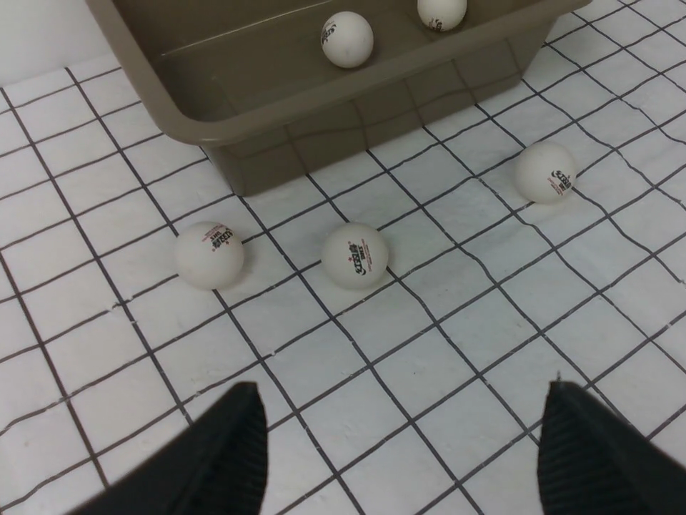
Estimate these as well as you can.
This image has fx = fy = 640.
need distance the surface at (3, 235) to the surface at (679, 74)
Use m. Format: JSON

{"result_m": 0.512}

How far away does the surface at (384, 467) sit from the point where this was shot in m? Format: JSON

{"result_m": 0.332}

What is the distance between the camera and the surface at (274, 181) in m? Format: JSON

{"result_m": 0.435}

What is the distance between the camera and the surface at (679, 74) in m? Format: JSON

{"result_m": 0.510}

Next, the distance between the surface at (120, 157) and the surface at (138, 259). Use m. Format: JSON

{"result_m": 0.092}

In this image, is the surface at (138, 259) over 0.2 m away from the camera? Format: JSON

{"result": true}

What distance separates the surface at (56, 199) from the camera in m? Format: JSON

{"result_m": 0.443}

Guess how far the surface at (3, 235) is from the lens. Use m. Format: JSON

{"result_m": 0.426}

